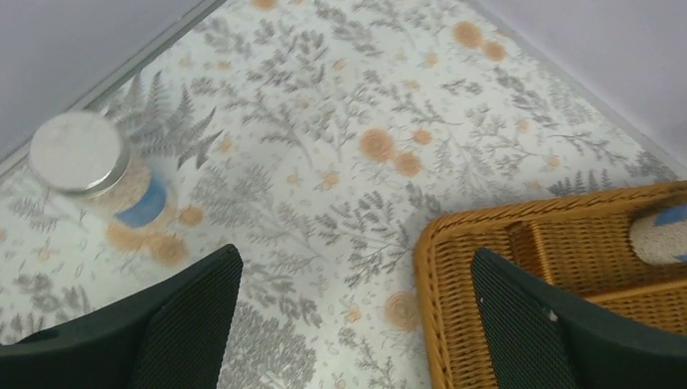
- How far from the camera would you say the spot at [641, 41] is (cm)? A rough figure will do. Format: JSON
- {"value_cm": 47}
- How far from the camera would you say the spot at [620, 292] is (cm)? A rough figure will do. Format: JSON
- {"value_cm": 41}
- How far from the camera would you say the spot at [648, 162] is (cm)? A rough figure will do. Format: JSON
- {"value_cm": 53}
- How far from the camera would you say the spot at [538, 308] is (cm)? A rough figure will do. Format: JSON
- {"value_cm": 9}
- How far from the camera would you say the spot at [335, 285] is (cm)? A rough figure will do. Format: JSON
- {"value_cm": 43}
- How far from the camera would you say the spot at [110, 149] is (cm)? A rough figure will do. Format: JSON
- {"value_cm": 29}
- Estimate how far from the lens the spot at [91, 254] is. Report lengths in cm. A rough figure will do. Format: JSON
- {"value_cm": 41}
